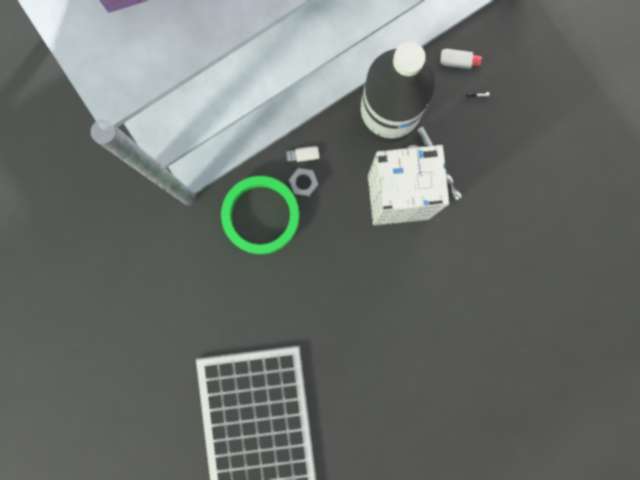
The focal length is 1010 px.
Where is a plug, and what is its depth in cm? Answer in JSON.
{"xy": [459, 59], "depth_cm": 128.7}
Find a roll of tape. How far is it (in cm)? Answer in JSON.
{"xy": [242, 189], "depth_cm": 126.4}
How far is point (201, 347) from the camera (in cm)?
127.6
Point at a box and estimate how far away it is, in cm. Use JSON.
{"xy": [408, 184], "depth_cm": 107.7}
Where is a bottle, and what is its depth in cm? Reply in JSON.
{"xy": [396, 93], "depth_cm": 106.9}
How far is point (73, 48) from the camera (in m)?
0.784
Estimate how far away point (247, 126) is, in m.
1.280
